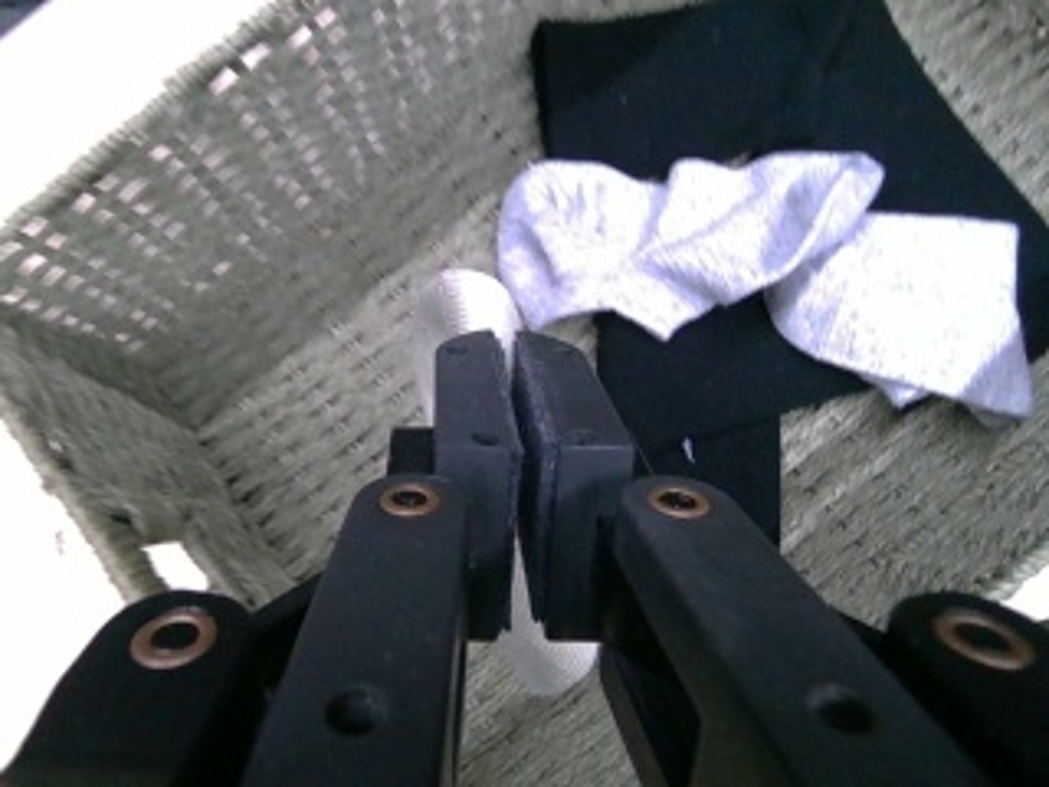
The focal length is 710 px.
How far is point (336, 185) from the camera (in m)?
0.292
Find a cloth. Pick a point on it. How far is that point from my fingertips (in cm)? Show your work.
Where the fingertips would meet: pixel (519, 406), depth ≈ 11.2 cm
Cloth: pixel (886, 286), depth ≈ 25.2 cm
Ahead = object depth - fingertip depth = 25.2 - 11.2 = 14.0 cm
Right of the fingertips ≈ 14.3 cm
Down from the fingertips ≈ -4.0 cm
Distance = √(ahead² + right² + down²) = √(14.0² + 14.3² + (-4.0)²) = 20.4 cm
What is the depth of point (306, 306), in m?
0.304
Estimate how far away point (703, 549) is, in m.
0.068
